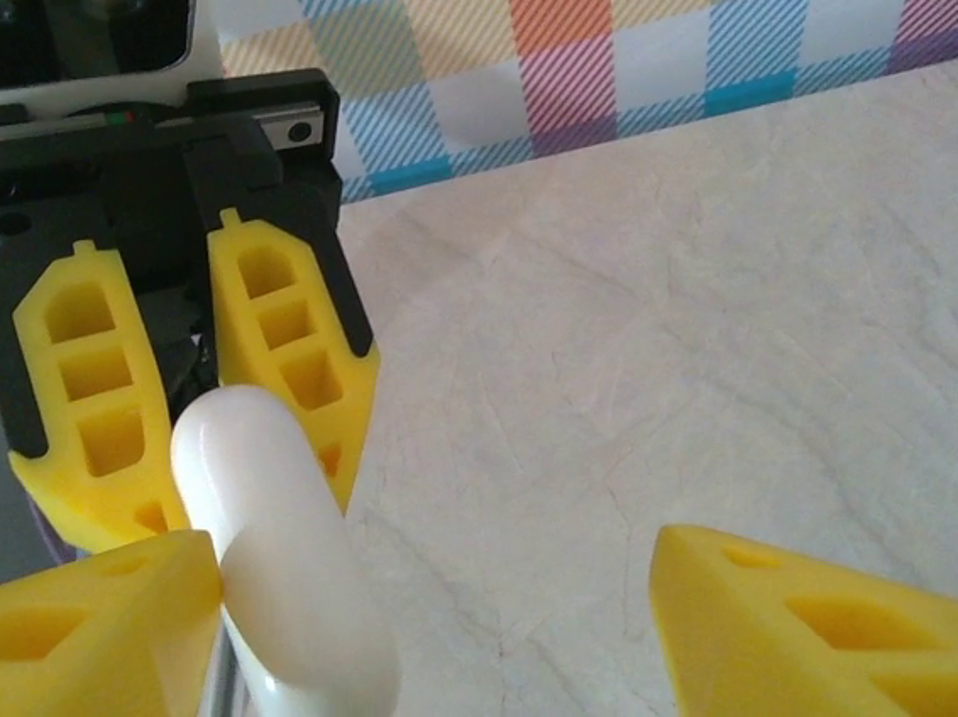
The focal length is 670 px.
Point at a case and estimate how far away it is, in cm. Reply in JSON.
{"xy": [281, 565], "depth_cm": 9.4}
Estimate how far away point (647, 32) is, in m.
0.605
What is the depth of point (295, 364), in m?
0.126
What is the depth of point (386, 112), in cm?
65.0
